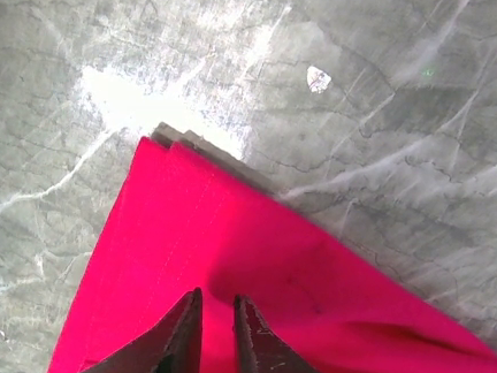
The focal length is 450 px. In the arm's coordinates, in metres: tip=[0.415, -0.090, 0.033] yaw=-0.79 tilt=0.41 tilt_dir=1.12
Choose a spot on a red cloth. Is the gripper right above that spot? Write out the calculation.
Red cloth: pixel (186, 227)
Spot straight below the gripper: (225, 280)
Error right in the image ≈ -0.014 m
Error up in the image ≈ 0.020 m
Image right, in the arm's axes = (cos(yaw), sin(yaw)) = (cos(-0.79), sin(-0.79)) = (0.704, -0.710)
Image up, in the arm's axes = (-sin(yaw), cos(yaw)) = (0.710, 0.704)
Move = error right × image right + error up × image up = -0.014 × (0.704, -0.710) + 0.020 × (0.710, 0.704) = (0.004, 0.024) m
Goal = tip + move = (0.415, -0.090) + (0.004, 0.024) = (0.419, -0.066) m
Length of the move = √(0.004² + 0.024²) = 0.024 m
Lined up (within 0.02 m)? 0.024 ≥ 0.02, so no
